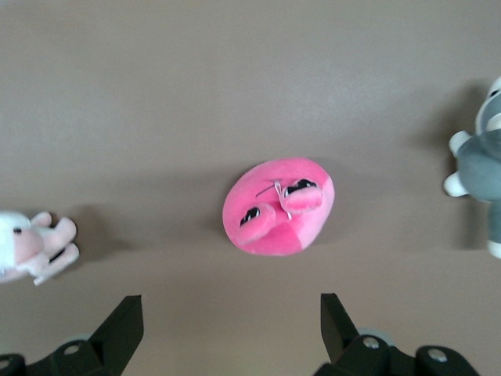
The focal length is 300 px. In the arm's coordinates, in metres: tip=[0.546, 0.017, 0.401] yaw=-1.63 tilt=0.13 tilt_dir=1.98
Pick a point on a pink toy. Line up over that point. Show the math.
Pink toy: at (277, 207)
Where the gripper would land: (263, 202)
Error right in the image: about 0.019 m
Error up in the image: about -0.009 m
Image right, in the arm's axes = (cos(yaw), sin(yaw)) = (cos(-1.63), sin(-1.63)) = (-0.059, -0.998)
Image up, in the arm's axes = (-sin(yaw), cos(yaw)) = (0.998, -0.059)
Move = error right * image right + error up * image up = 0.019 * (-0.059, -0.998) + (-0.009) * (0.998, -0.059) = (-0.010, -0.018) m
Target = tip + move = (0.546, 0.017) + (-0.010, -0.018) = (0.536, -0.001) m
Length of the move = sqrt((-0.010)^2 + (-0.018)^2) = 0.021 m
Lined up before moving (within 0.02 m)? 0.021 >= 0.02, so no
